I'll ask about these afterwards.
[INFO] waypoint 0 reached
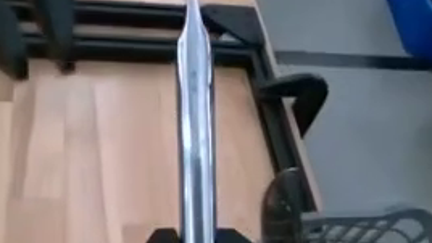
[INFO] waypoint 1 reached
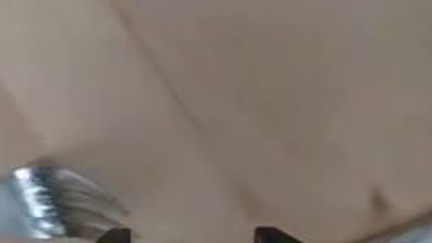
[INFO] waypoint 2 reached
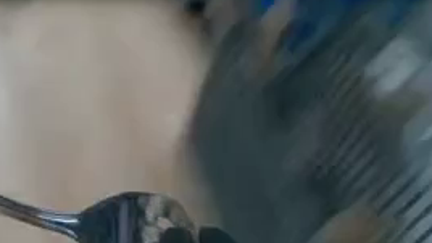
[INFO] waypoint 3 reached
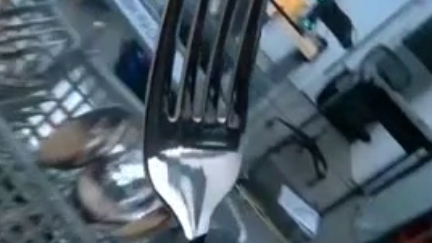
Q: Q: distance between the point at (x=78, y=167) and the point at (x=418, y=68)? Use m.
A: Around 2.993 m.
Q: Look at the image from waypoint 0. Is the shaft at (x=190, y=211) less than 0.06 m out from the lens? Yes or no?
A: no
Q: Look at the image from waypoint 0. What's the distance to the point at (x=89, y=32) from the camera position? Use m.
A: Its depth is about 0.557 m.
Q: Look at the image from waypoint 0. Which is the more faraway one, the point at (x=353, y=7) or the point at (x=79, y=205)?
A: My answer is the point at (x=353, y=7).
